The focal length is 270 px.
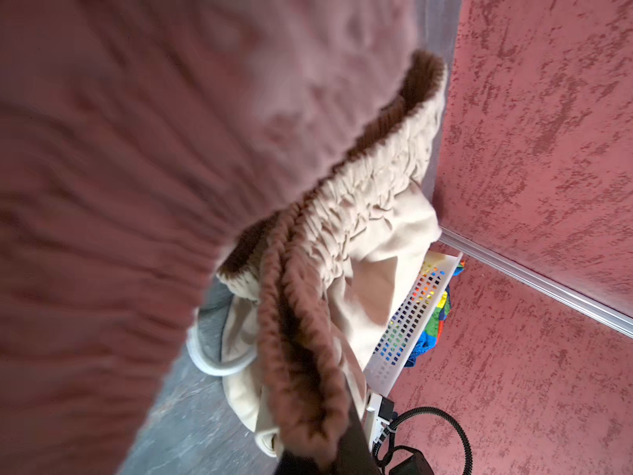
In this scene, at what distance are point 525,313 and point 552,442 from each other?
291 mm

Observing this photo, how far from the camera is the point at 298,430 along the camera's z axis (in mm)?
68

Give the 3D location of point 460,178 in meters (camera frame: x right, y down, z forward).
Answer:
(0.289, -0.111, 0.523)

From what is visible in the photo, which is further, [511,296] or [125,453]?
[511,296]

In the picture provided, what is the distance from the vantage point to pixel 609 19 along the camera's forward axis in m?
0.21

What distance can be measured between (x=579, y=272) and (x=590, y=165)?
0.38m

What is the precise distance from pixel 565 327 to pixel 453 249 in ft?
1.08

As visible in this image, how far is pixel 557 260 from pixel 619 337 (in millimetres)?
303

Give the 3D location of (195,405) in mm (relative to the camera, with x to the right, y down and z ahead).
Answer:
(-74, 96, 166)

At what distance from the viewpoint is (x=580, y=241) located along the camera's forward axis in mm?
470

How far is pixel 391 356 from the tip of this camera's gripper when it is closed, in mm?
495

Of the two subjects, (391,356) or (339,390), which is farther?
(391,356)

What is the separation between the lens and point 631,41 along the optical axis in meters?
0.21

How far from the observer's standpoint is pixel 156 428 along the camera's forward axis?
144mm

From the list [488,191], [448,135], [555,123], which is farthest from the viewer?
[488,191]

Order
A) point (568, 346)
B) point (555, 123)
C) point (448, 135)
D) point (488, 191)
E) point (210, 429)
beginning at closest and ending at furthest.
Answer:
1. point (210, 429)
2. point (555, 123)
3. point (448, 135)
4. point (488, 191)
5. point (568, 346)

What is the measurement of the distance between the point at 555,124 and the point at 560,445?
0.77 m

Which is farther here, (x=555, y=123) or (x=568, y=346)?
(x=568, y=346)

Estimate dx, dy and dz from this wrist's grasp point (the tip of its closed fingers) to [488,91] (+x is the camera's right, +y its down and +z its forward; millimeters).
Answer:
(213, -221, 232)

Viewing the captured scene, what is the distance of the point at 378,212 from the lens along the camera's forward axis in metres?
0.15

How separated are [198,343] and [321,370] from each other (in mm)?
81

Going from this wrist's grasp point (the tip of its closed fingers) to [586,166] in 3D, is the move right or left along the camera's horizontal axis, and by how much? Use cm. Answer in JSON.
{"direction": "right", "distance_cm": 34.4}

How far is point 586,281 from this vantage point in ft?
1.95

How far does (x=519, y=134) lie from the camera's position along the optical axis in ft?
1.15

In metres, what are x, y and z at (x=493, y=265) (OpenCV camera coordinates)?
(0.526, 0.078, 0.775)

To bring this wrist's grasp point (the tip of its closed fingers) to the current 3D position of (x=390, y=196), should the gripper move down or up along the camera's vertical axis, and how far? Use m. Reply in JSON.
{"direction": "up", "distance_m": 0.072}

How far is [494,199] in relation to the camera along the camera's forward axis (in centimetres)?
51.8
